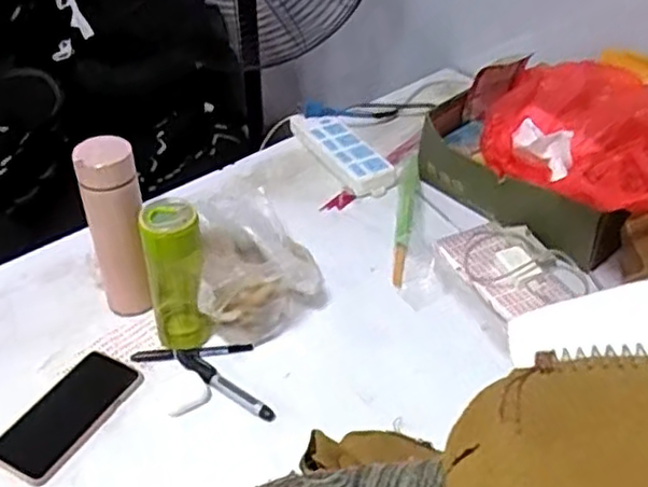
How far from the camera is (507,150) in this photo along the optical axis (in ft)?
3.350

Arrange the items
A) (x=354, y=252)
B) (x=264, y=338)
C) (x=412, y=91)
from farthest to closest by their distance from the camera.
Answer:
(x=412, y=91), (x=354, y=252), (x=264, y=338)

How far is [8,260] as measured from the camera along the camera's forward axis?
41.03 inches

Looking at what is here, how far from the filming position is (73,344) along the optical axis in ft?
2.925

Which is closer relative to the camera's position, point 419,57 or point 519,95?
point 519,95

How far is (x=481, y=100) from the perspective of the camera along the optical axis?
3.954ft

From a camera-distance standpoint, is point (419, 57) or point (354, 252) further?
point (419, 57)

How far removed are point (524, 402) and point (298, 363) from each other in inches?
27.11

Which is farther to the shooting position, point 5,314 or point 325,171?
point 325,171

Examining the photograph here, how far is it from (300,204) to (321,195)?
3.8 cm

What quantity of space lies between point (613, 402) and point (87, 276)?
889 mm

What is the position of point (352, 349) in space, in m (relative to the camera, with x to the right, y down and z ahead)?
(0.036, 0.135, 0.917)

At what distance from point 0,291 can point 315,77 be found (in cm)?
95.9

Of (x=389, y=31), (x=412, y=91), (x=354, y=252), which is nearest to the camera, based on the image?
(x=354, y=252)

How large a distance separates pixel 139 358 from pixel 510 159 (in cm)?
56.4

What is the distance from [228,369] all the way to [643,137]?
66.1 cm

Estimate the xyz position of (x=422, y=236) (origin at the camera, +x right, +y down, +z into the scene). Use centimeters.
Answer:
(14.9, -1.1, 108.2)

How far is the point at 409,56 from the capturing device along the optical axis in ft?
5.460

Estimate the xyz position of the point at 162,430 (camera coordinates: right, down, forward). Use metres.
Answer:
(-0.181, 0.208, 0.809)

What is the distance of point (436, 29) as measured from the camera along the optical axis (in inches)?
63.37

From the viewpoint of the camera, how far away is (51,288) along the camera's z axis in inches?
38.90

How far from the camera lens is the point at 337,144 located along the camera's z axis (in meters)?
1.243

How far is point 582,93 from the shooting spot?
3.754 feet
